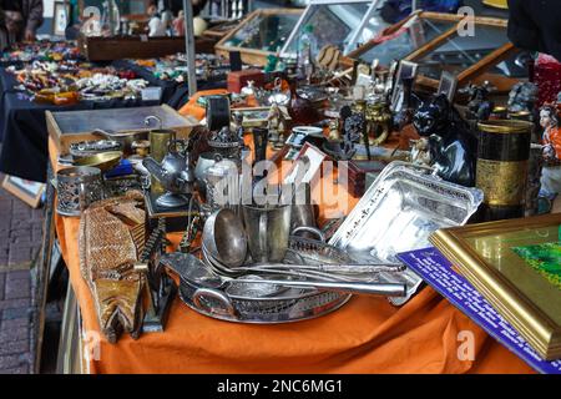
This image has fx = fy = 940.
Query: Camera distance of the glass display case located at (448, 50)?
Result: 9.7 ft
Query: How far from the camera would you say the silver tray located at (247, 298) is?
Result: 4.6 ft
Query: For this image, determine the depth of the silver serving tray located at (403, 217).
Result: 5.2 ft
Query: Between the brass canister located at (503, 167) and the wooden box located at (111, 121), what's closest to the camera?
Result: the brass canister
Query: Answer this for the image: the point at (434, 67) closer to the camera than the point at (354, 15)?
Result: yes
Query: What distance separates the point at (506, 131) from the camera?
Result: 4.8 ft
